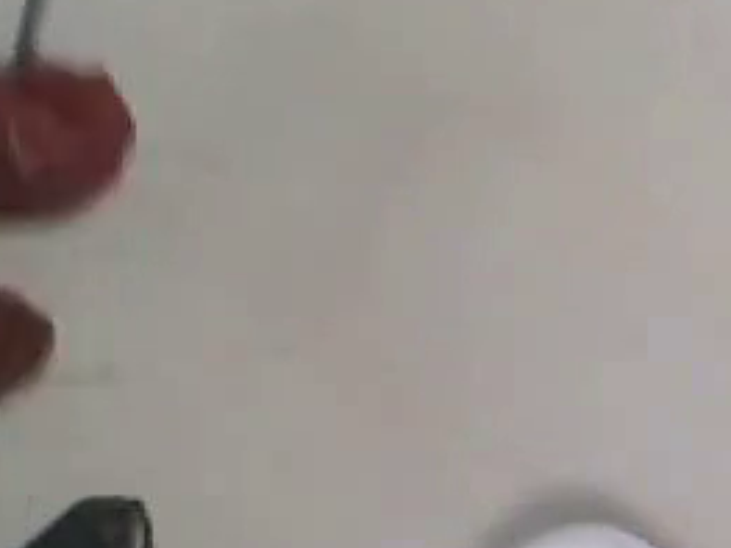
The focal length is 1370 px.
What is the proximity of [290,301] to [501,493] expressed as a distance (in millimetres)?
117

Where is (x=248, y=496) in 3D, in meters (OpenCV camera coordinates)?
(-0.035, 0.067, 0.418)

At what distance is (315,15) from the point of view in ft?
1.65

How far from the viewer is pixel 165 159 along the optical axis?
1.738 feet

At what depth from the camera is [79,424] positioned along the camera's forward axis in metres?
0.49

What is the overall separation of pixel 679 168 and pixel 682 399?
6.6cm

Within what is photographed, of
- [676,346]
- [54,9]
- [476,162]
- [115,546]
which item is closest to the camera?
[115,546]

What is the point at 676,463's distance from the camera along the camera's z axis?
0.33 meters

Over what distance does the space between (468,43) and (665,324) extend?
0.448ft

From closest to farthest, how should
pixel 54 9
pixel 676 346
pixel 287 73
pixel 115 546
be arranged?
pixel 115 546, pixel 676 346, pixel 287 73, pixel 54 9

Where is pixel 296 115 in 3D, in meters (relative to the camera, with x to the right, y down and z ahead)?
(-0.024, -0.056, 0.485)

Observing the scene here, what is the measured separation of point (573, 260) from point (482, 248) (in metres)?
0.03

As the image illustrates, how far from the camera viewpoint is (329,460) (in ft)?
1.32

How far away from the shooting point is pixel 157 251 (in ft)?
1.66

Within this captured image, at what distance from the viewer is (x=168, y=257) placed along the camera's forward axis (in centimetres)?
50.0

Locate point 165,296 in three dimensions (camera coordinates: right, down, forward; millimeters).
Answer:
(-70, 8, 492)

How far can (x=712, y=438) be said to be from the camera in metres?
0.32

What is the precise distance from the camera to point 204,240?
0.49m

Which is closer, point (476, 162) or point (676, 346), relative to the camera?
point (676, 346)

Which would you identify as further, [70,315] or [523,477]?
[70,315]

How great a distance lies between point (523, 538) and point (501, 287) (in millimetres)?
74

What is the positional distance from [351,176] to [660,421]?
15.6 cm

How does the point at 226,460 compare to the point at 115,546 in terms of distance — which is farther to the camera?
the point at 226,460
